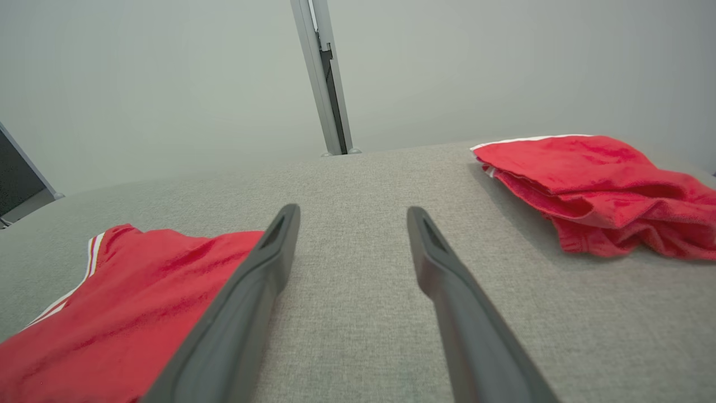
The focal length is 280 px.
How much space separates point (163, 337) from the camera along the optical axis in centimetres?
17.3

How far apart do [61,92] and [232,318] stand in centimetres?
102.9

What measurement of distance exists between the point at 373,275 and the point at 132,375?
0.162 m

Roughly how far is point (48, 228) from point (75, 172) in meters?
0.628

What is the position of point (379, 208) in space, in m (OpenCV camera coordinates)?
(0.023, 0.010, 0.281)

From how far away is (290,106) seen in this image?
68.9 centimetres

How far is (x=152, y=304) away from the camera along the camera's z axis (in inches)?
7.37

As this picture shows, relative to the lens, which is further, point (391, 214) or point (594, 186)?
point (391, 214)

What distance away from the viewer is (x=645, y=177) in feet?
0.596

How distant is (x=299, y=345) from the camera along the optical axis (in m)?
0.176

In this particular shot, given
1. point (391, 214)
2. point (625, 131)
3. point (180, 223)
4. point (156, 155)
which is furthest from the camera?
point (156, 155)

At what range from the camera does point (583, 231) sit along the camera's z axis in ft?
0.600

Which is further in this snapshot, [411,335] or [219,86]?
[219,86]

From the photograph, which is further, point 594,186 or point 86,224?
point 86,224

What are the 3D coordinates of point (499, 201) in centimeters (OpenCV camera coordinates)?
(13.6, 0.3, 26.2)

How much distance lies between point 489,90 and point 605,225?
0.559 metres

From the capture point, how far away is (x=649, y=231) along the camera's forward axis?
17.7 cm

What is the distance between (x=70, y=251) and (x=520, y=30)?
84.1cm

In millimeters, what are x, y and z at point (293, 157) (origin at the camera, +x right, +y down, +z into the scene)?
(-174, -113, 763)

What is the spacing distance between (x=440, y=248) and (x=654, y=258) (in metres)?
0.212

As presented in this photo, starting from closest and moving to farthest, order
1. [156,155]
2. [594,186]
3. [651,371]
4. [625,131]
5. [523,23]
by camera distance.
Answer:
[651,371] → [594,186] → [523,23] → [625,131] → [156,155]

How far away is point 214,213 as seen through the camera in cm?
33.0

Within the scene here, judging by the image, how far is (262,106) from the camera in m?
0.692
